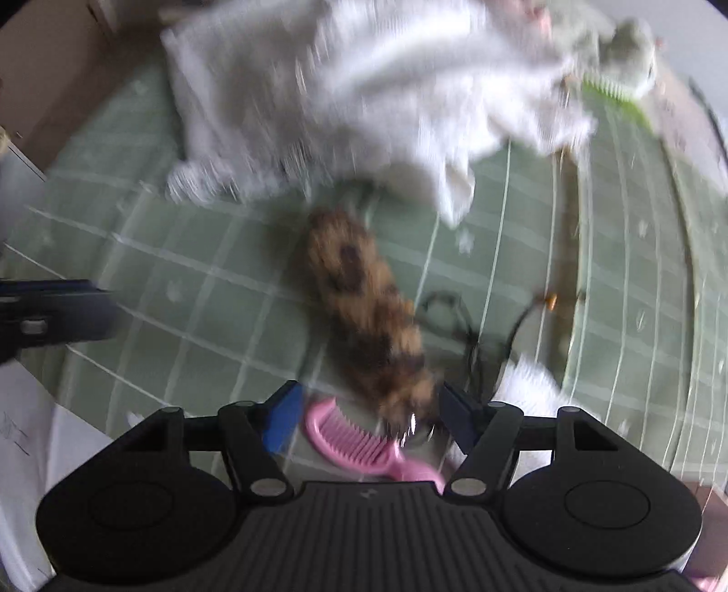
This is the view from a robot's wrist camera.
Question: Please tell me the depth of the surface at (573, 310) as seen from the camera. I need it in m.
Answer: Roughly 0.226 meters.

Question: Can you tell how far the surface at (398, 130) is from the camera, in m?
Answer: Roughly 0.152 meters.

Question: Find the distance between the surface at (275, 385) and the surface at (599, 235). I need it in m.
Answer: Roughly 0.296 meters.

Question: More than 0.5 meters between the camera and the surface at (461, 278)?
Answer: No.

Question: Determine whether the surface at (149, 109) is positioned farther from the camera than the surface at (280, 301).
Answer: Yes.

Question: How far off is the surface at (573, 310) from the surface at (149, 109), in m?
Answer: Roughly 0.450 meters.

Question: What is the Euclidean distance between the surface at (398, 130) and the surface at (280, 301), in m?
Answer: Roughly 0.133 meters.

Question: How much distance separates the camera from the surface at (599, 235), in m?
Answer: Roughly 0.250 meters.

